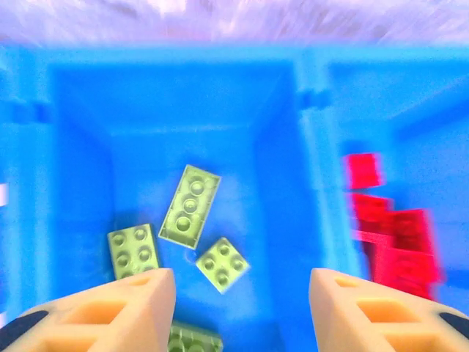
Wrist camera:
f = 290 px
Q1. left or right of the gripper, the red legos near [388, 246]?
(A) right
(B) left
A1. (A) right

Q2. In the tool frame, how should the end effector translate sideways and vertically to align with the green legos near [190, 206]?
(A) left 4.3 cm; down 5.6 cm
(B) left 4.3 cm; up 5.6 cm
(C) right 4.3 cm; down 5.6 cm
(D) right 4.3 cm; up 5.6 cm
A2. (A) left 4.3 cm; down 5.6 cm

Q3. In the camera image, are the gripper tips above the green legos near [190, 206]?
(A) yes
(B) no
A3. (B) no

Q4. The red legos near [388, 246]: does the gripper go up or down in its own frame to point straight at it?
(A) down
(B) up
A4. (A) down

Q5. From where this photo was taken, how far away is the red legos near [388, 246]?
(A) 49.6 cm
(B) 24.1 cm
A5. (B) 24.1 cm

